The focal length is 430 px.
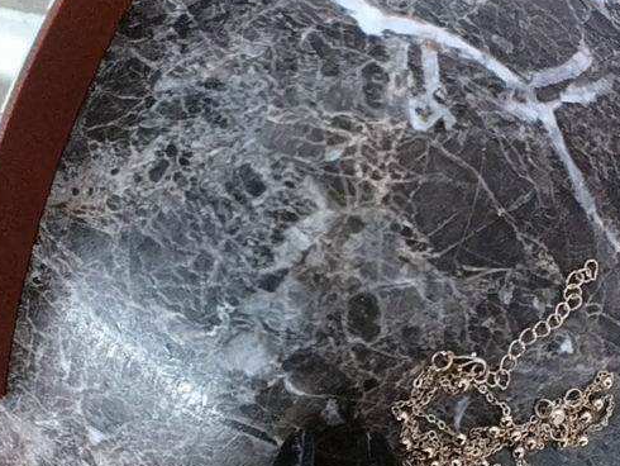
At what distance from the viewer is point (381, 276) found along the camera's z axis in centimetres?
9.4

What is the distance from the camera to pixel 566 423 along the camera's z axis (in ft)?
0.297

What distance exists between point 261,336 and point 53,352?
2.31 inches

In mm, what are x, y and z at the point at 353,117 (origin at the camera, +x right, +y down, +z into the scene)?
(10, -26, 94)

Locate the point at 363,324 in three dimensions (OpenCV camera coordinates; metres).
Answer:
(0.012, 0.020, 0.094)

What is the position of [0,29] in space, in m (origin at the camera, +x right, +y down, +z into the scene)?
(-0.083, -0.053, 0.086)

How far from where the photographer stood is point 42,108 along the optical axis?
0.084m

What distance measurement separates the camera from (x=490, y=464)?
0.093 m

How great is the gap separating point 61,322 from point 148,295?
2.8 centimetres

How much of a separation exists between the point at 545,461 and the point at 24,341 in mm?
145

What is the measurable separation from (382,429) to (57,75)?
112 mm

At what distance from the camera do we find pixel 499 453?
0.303 ft

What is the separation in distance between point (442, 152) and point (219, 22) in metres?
0.061

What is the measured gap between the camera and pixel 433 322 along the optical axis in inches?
3.68

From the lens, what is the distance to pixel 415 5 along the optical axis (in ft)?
0.302

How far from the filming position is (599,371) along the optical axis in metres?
0.091

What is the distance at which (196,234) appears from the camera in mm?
96

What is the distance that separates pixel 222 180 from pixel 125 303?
3.8 centimetres
